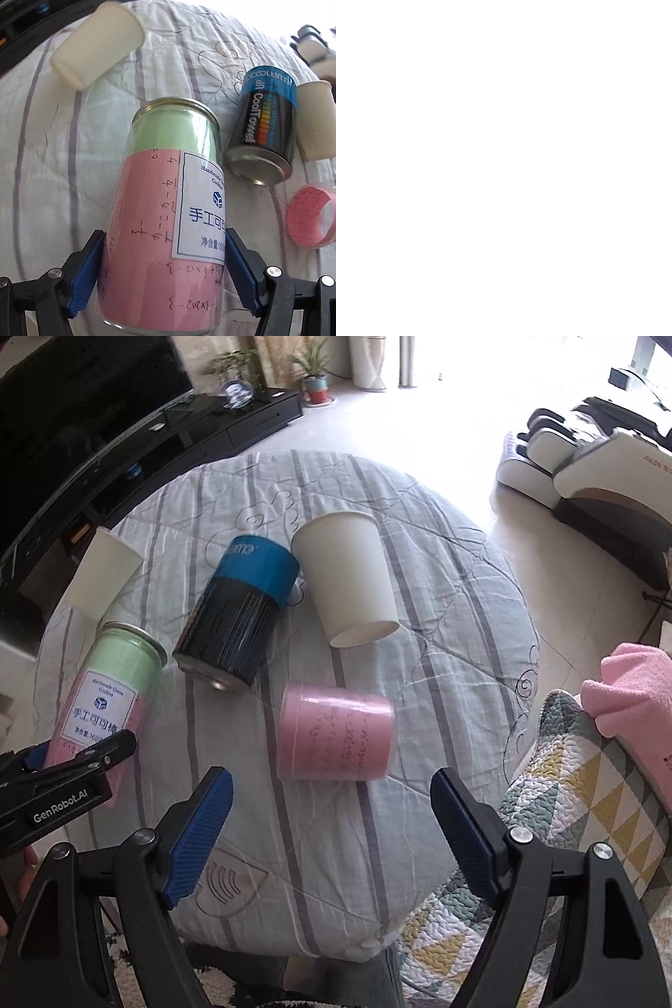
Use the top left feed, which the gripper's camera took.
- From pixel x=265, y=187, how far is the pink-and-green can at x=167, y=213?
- My estimate is 14.8 cm.
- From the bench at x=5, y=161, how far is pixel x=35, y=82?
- My estimate is 10.3 cm.
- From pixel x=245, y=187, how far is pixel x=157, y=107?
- My estimate is 11.9 cm.
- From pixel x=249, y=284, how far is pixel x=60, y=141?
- My estimate is 19.1 cm.
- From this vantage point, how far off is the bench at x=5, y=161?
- 16.0 cm, roughly.
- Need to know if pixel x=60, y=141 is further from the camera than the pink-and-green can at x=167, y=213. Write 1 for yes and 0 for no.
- 1
